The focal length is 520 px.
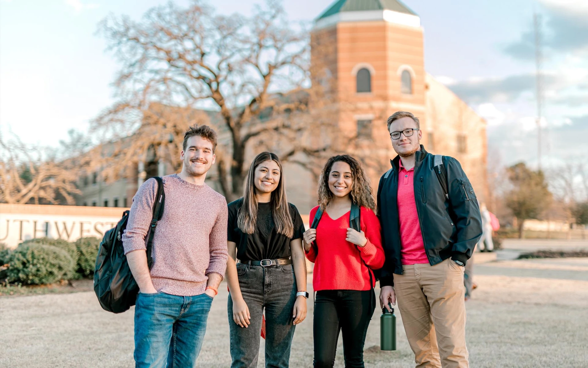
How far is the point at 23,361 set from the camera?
5781mm

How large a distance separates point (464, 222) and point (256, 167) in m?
1.58

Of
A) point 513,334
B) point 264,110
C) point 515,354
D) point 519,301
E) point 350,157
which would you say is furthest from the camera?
point 264,110

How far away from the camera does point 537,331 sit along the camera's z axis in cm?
741

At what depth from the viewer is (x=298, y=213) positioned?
13.3ft

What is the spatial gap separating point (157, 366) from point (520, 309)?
8.03 metres

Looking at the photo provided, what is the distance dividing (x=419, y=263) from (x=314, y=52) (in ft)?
62.0

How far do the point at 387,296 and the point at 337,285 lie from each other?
0.47 metres

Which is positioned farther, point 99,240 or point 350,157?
point 99,240

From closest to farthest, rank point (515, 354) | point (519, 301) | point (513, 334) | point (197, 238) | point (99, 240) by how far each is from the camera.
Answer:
point (197, 238) → point (515, 354) → point (513, 334) → point (519, 301) → point (99, 240)

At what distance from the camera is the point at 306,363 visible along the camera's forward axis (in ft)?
19.1

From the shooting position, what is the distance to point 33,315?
8.51m

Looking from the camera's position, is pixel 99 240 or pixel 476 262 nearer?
pixel 99 240

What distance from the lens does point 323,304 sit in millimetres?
3840

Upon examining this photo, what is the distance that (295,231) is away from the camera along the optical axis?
12.8 feet

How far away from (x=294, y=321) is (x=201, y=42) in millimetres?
17223

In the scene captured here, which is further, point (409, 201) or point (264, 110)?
point (264, 110)

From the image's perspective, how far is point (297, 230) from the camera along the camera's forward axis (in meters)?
3.91

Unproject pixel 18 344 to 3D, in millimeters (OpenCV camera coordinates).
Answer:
(-3497, 2031, 6566)

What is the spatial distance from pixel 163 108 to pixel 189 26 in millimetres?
3286

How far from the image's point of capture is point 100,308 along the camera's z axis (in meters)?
9.13

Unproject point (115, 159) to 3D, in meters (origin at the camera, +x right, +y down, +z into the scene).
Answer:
(-6.36, -0.87, 18.44)

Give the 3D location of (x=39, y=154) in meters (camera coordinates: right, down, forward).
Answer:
(-11.55, -1.36, 23.52)
